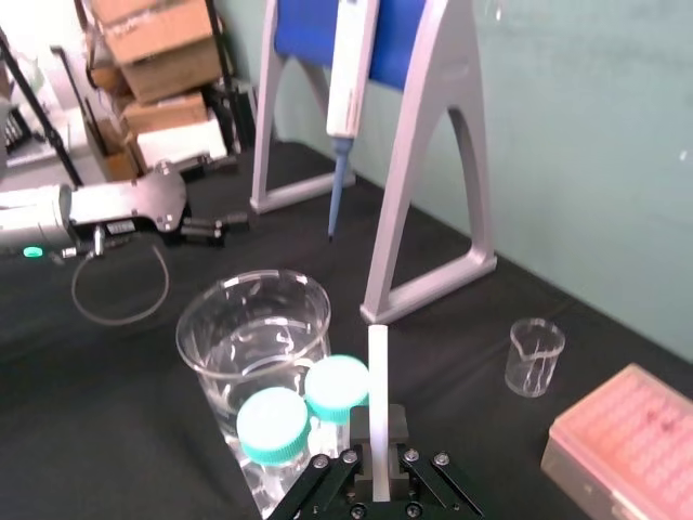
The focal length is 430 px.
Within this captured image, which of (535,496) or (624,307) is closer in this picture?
(535,496)

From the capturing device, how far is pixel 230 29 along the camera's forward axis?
1612mm

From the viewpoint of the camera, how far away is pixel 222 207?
62.2 cm

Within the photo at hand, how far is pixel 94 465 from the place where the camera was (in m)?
0.32

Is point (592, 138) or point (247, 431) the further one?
point (592, 138)

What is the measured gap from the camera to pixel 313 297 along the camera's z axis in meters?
0.29

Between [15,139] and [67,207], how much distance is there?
3.340 ft

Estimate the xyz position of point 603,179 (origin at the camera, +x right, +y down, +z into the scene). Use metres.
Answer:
(0.370, -0.128, 0.618)

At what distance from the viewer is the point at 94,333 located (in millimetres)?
430

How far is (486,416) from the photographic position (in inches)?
12.89

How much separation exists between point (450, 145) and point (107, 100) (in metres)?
2.05

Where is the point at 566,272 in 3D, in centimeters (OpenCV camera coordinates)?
(38.0, 1.0, 74.6)

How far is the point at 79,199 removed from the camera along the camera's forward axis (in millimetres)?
370

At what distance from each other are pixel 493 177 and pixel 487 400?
21.97 inches

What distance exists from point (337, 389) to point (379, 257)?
184 millimetres

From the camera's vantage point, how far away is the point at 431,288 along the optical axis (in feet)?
1.40

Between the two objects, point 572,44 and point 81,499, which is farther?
point 572,44

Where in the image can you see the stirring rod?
(377,381)
